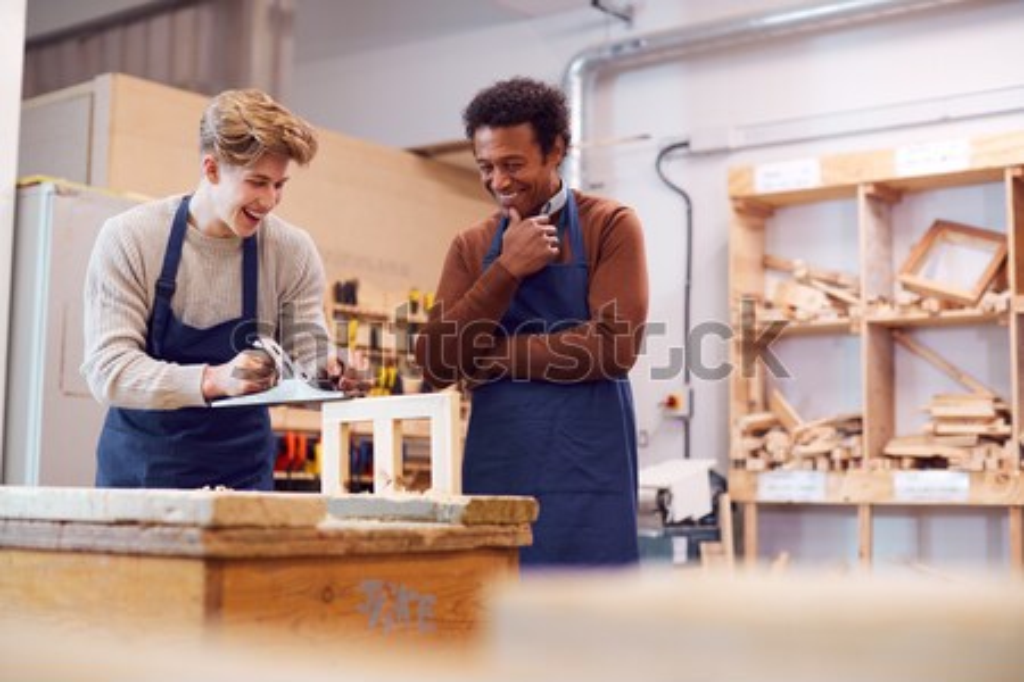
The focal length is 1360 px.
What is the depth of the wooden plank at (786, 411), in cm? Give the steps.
Opposite edges: (769, 390), (801, 427)
Actual span ≈ 21.5 cm
Apparent span = √((801 − 769)² + (427 − 390)²) = 49 px
Distance = focal length × actual span ÷ apparent span = 1360 × 21.5 ÷ 49 = 596.7 cm
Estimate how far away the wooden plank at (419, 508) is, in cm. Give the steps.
Opposite edges: (326, 508), (539, 510)
Actual span ≈ 28.6 cm
Apparent span = √((539 − 326)² + (510 − 508)²) = 213 px
Distance = focal length × actual span ÷ apparent span = 1360 × 28.6 ÷ 213 = 182.6 cm
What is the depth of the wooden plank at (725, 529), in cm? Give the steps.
Opposite edges: (725, 492), (728, 565)
Actual span ≈ 30.5 cm
Apparent span = √((728 − 725)² + (565 − 492)²) = 73 px
Distance = focal length × actual span ÷ apparent span = 1360 × 30.5 ÷ 73 = 568.2 cm
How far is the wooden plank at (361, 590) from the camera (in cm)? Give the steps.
Opposite edges: (205, 584), (518, 571)
Actual span ≈ 35.5 cm
Apparent span = √((518 − 205)² + (584 − 571)²) = 313 px
Distance = focal length × actual span ÷ apparent span = 1360 × 35.5 ÷ 313 = 154.2 cm
